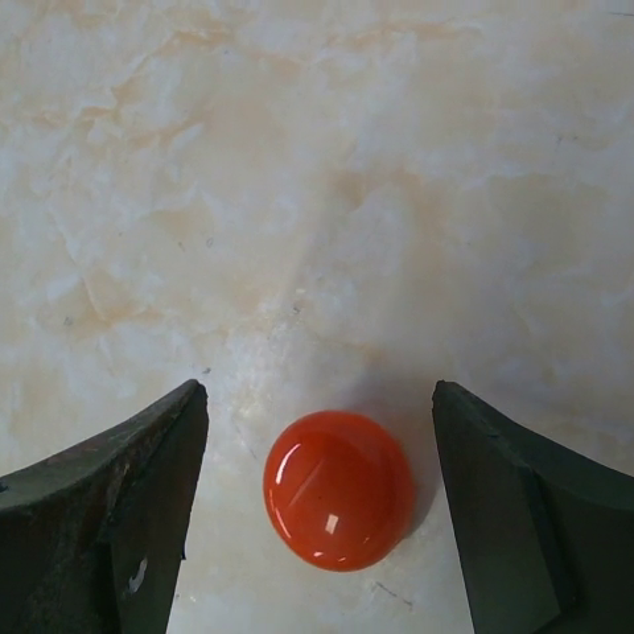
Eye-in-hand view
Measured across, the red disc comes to 4.8 centimeters.
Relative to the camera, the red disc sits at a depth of 15.2 centimeters.
